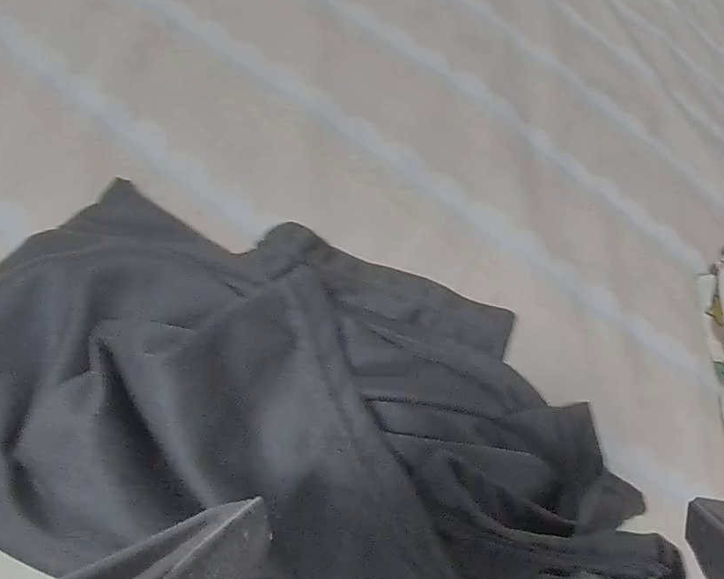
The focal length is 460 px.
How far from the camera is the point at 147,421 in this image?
0.141 m

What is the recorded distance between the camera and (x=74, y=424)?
0.442 feet

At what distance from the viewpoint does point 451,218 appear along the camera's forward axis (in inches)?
9.68

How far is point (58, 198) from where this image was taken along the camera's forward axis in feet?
0.712

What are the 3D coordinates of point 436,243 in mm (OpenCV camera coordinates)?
(39, -25, 241)

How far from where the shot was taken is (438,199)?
0.249m

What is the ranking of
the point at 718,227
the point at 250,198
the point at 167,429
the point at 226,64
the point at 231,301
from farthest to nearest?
1. the point at 718,227
2. the point at 226,64
3. the point at 250,198
4. the point at 231,301
5. the point at 167,429

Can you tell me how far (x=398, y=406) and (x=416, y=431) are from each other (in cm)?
1.2

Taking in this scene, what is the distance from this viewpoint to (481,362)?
0.699ft

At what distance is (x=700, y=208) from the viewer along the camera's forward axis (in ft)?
0.926

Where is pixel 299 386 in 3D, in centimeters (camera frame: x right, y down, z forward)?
(-2.4, 3.5, 16.9)

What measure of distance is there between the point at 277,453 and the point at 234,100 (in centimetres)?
18.9

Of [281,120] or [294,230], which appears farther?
[281,120]

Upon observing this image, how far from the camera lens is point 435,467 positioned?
167 millimetres

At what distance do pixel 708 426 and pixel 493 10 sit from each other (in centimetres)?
33.7

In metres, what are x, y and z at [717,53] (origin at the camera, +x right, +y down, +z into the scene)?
(0.368, -0.262, 0.359)

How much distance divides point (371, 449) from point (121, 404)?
3.39 inches

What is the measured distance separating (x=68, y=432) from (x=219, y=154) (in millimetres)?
154

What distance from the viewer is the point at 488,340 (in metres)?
0.224

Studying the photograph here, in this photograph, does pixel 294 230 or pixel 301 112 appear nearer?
pixel 294 230

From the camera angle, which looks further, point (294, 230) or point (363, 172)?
point (363, 172)

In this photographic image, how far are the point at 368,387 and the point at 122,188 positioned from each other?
15.6cm

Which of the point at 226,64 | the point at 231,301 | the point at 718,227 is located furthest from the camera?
the point at 718,227
